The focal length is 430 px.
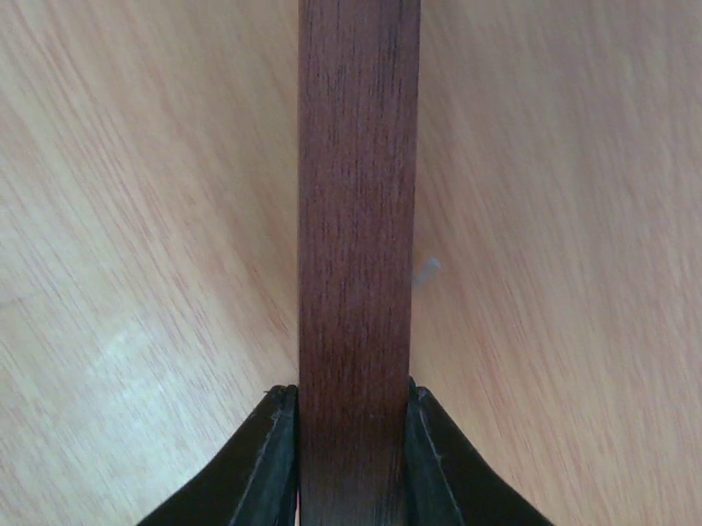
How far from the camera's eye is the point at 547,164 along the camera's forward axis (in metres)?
0.123

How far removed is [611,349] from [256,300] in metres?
0.115

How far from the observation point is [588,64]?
0.390 ft

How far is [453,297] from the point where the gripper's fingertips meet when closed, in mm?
49

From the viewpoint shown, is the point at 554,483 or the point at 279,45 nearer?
the point at 279,45

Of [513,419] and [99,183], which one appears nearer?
[99,183]

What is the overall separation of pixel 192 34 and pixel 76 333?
0.266 ft

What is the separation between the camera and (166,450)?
0.397ft

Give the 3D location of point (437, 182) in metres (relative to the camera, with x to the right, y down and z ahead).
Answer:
(0.025, -0.021, 0.119)

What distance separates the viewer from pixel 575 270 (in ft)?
0.431

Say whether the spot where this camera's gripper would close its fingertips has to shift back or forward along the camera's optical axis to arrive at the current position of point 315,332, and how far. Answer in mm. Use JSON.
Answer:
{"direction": "back", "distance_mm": 21}

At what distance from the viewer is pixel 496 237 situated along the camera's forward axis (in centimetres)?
12.5

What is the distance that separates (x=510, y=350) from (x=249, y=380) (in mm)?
80

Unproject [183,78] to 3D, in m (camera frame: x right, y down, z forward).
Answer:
(-0.040, -0.044, 0.103)

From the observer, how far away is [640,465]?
15.1cm

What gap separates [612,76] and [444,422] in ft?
0.366

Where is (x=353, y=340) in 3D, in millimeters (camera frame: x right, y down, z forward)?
(1, 14, 75)

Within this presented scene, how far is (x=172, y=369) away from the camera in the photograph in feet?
0.384

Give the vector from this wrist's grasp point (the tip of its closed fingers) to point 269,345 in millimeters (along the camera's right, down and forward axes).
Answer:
(-23, -10, 25)

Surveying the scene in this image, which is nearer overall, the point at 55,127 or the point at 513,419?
the point at 55,127

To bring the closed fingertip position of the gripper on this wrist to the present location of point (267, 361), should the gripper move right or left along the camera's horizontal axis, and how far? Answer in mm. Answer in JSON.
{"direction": "left", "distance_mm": 23}

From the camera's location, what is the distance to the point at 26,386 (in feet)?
0.365

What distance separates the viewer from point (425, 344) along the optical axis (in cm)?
12.8

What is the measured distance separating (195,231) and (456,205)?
0.234 feet
